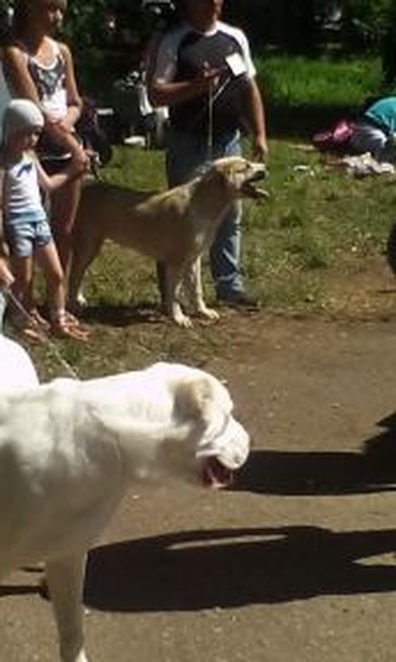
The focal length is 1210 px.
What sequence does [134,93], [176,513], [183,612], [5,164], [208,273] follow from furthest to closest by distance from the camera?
1. [134,93]
2. [208,273]
3. [5,164]
4. [176,513]
5. [183,612]

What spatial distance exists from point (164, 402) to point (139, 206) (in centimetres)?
508

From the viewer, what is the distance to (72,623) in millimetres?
3385

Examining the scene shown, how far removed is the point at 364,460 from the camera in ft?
18.2

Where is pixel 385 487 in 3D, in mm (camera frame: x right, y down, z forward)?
(803, 670, 5205)

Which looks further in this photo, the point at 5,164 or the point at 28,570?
the point at 5,164

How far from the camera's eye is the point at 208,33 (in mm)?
7747

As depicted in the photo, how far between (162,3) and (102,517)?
33670 millimetres

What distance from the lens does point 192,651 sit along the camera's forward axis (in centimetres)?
382

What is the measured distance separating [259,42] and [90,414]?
109ft

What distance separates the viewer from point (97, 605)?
410 centimetres

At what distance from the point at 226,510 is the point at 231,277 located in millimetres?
3571

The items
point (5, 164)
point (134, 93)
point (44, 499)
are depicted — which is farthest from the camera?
point (134, 93)

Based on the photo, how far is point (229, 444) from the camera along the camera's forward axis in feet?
9.79

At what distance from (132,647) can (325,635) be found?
632 millimetres

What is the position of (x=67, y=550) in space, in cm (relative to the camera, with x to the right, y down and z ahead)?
(-34, 57, 314)

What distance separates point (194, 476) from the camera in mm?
3005

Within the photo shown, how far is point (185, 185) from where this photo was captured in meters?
7.99

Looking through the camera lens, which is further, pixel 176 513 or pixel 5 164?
pixel 5 164

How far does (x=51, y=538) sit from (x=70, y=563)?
8.7 inches

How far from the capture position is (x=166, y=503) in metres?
4.97

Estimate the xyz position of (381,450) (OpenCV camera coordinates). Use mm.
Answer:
(852, 557, 5658)

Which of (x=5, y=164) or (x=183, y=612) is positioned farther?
(x=5, y=164)
